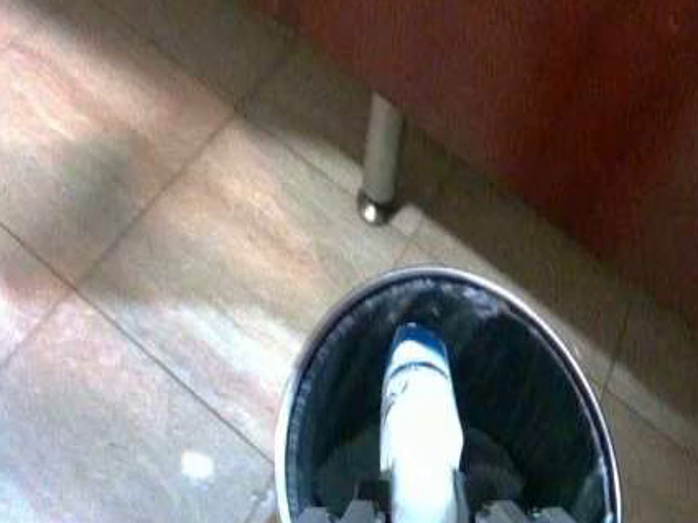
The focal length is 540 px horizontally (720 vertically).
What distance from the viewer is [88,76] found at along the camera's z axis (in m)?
0.83

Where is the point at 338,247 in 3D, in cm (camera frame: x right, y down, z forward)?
(-1.4, -1.3, 73.3)

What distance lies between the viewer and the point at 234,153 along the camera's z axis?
0.79 m

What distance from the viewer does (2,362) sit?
0.62 m

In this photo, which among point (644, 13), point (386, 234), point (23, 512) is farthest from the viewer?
point (386, 234)

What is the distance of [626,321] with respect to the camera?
72.7cm

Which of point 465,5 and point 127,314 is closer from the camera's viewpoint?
point 465,5

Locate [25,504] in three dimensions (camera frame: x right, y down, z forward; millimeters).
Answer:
(-328, 186, 556)

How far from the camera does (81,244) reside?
70.0cm

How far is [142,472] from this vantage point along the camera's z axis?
57.9 centimetres

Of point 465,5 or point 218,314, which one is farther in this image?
point 218,314

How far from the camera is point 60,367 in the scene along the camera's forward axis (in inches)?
24.62

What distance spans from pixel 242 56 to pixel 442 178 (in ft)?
1.13

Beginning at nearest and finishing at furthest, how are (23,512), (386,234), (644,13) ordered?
(644,13)
(23,512)
(386,234)

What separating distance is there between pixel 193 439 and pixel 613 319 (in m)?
0.57

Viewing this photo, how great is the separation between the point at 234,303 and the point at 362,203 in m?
0.20

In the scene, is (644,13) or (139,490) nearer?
(644,13)

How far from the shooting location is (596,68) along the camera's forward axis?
1.424 feet

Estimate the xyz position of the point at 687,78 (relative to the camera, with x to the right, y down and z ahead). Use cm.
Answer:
(25.7, -10.5, 39.5)

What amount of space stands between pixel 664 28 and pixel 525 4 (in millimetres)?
107

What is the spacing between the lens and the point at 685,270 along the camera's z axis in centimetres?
47.2

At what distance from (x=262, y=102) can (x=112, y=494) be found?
18.27 inches

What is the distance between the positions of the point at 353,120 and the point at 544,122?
0.39m
